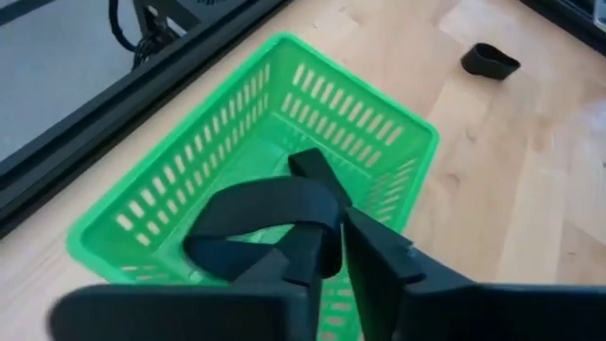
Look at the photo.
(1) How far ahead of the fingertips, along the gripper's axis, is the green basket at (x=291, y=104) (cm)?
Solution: Around 11.6 cm
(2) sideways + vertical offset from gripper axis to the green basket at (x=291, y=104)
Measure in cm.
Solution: Left by 2.0 cm / up by 2.8 cm
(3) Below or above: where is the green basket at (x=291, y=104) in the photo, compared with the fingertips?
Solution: Above
